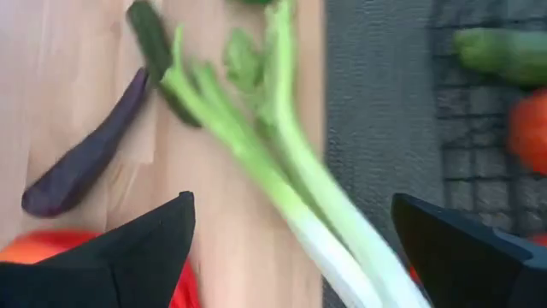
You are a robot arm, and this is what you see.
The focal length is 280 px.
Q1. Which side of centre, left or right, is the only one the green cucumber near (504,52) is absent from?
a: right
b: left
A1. b

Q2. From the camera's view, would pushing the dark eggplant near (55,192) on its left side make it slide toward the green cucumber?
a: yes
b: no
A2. a

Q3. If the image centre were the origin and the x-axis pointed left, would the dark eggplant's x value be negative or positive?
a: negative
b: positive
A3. b

